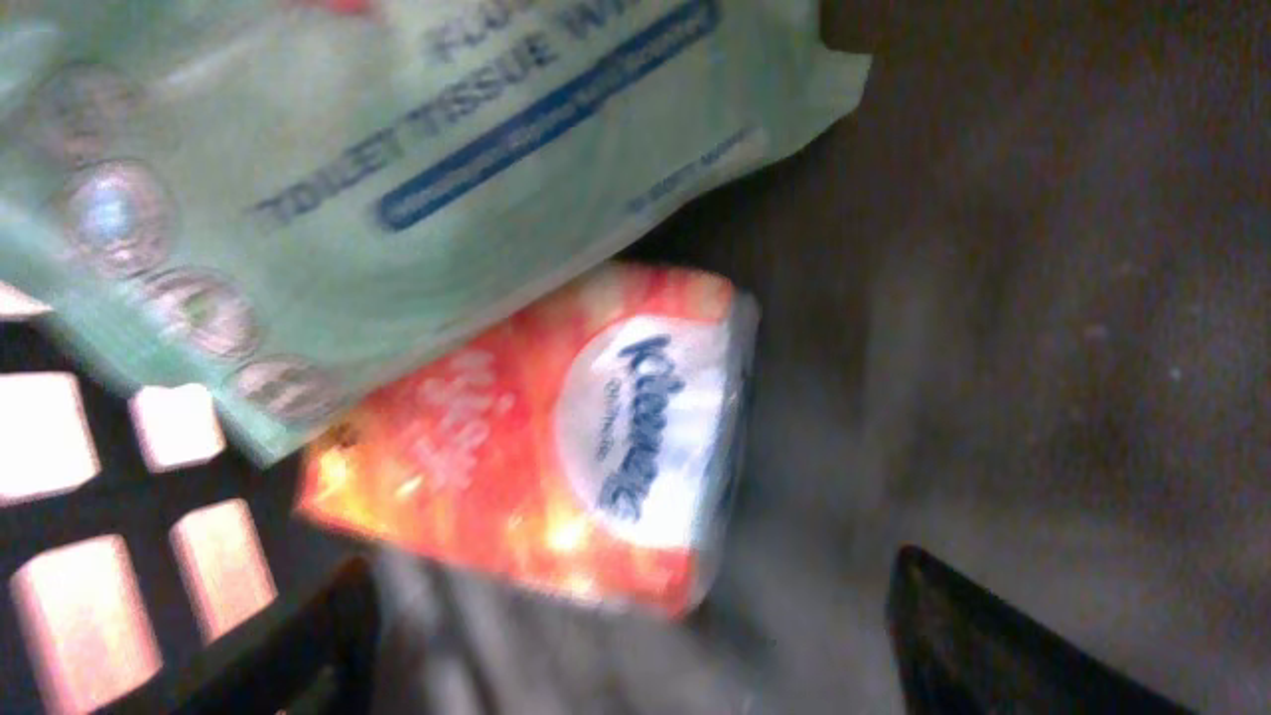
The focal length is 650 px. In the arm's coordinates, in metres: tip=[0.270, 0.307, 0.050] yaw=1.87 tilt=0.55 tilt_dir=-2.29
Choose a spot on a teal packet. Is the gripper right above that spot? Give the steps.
Teal packet: pixel (310, 179)
Where the gripper would land: (639, 578)
Error right in the picture ≈ -0.032 m
Error up in the picture ≈ 0.055 m
Picture right, in the arm's axes = (cos(yaw), sin(yaw)) = (cos(1.87), sin(1.87)) = (-0.295, 0.956)
Picture up, in the arm's axes = (-sin(yaw), cos(yaw)) = (-0.956, -0.295)
Move = error right × picture right + error up × picture up = -0.032 × (-0.295, 0.956) + 0.055 × (-0.956, -0.295) = (-0.043, -0.047) m
Target = tip + move = (0.270, 0.307) + (-0.043, -0.047) = (0.227, 0.260) m
Distance to move = √((-0.043)² + (-0.047)²) = 0.064 m
Lined up (within 0.02 m)? 0.064 ≥ 0.02, so no
